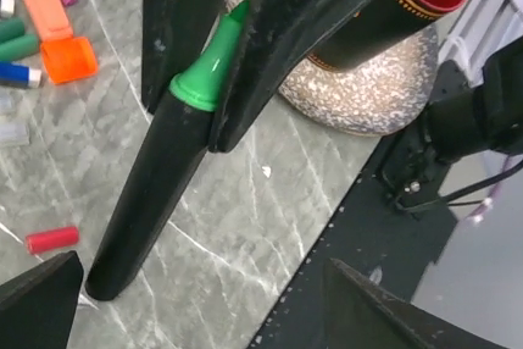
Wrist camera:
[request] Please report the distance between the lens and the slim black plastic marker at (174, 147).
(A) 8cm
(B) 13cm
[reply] (B) 13cm
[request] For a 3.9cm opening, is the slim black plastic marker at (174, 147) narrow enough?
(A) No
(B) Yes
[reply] (B) Yes
